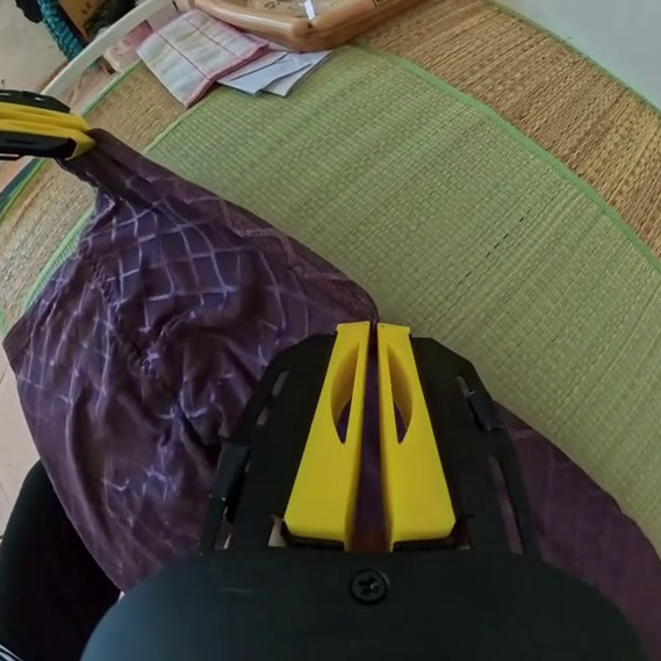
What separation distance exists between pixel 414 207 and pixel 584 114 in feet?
1.016

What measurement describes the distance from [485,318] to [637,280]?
0.670 ft

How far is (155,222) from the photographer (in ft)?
1.140

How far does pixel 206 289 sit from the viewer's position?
1.062ft

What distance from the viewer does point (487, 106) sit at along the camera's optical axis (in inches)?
12.73

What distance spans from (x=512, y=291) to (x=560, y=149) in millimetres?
213

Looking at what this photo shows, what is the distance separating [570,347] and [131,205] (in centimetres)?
53.2

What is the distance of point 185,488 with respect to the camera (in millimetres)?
287

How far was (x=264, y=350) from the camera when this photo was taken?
305 millimetres

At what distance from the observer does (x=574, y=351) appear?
266 mm

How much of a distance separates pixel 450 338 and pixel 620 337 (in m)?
0.197

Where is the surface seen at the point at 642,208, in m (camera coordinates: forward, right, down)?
(0.269, 0.388, -0.159)

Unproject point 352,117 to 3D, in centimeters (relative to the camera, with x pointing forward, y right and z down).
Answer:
(35.5, 2.2, -26.5)

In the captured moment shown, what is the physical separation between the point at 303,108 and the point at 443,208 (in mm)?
232

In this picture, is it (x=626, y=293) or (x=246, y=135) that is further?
(x=246, y=135)

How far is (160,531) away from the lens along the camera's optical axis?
290 mm

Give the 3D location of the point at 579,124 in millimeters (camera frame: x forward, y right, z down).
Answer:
(299, 323, -281)

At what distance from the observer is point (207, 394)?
0.305 meters

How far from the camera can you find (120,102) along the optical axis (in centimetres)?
45.1
